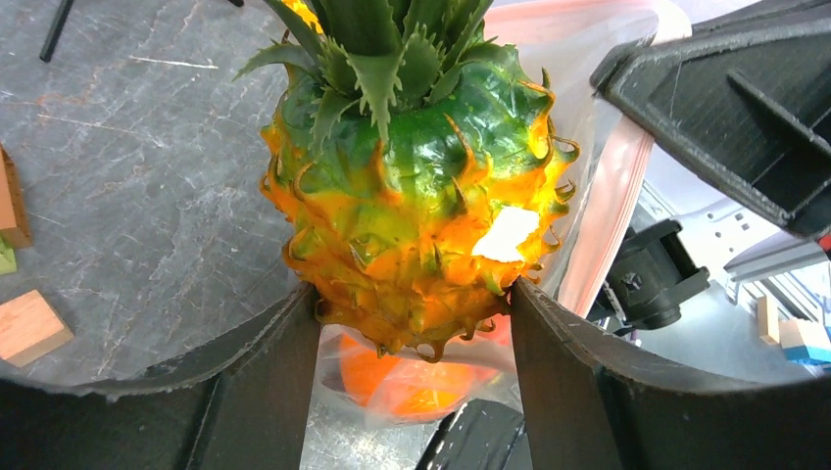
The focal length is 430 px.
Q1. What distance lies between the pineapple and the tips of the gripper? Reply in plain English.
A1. The gap is 0.064 meters.

